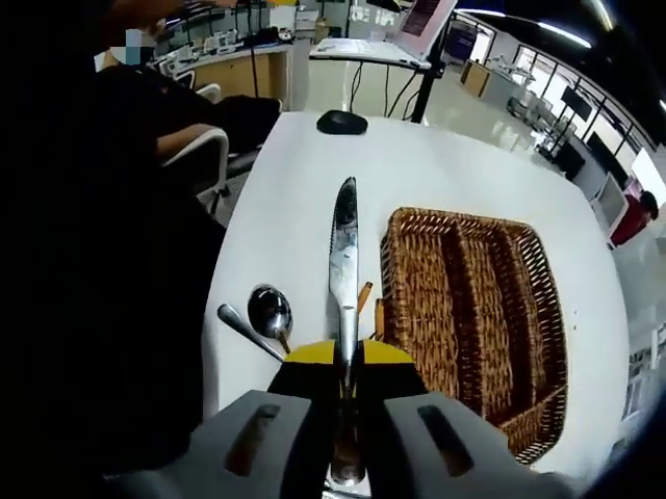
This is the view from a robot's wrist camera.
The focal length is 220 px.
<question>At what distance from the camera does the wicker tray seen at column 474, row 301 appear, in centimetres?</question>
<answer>It's about 19.5 centimetres away.</answer>
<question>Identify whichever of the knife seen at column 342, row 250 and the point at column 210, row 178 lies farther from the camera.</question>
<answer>The more distant is the point at column 210, row 178.</answer>
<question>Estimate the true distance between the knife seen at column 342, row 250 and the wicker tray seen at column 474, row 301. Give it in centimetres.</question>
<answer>Just about 16.2 centimetres.</answer>
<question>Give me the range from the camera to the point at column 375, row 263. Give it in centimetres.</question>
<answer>Somewhere near 26.0 centimetres.</answer>
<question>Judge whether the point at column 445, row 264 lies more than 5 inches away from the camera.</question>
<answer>yes</answer>
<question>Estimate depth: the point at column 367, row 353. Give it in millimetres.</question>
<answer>Looks like 94 millimetres.</answer>
